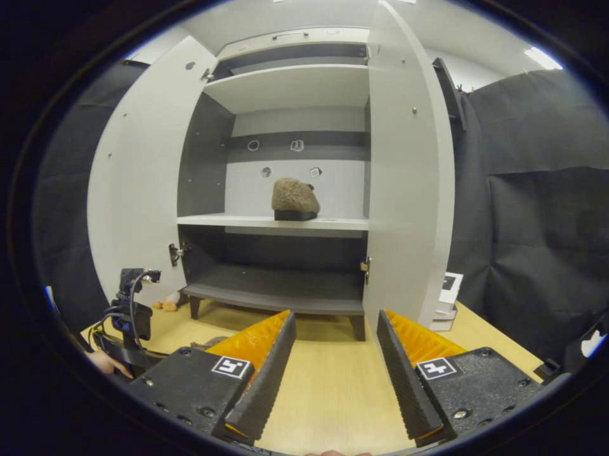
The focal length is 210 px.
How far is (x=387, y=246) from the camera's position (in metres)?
0.245

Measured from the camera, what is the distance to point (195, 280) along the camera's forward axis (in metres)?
0.494

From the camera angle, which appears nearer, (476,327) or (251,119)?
(476,327)

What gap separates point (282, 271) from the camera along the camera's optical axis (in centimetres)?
60.1

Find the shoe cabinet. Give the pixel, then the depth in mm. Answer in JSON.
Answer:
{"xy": [284, 253], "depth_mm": 660}

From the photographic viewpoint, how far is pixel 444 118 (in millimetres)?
105

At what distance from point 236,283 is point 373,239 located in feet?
1.217

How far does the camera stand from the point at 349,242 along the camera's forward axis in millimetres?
616

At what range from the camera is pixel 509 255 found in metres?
0.618

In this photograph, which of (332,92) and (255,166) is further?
(255,166)

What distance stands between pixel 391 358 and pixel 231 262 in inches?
26.01

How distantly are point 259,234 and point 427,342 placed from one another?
24.66 inches

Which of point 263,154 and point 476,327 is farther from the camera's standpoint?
point 263,154

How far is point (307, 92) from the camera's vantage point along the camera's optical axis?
1.629 ft

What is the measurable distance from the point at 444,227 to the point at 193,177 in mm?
596

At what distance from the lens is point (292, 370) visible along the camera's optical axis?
308mm

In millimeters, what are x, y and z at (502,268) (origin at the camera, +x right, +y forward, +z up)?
(1013, 655, -235)

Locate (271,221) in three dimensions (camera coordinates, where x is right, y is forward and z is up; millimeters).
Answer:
(-64, 393, 13)
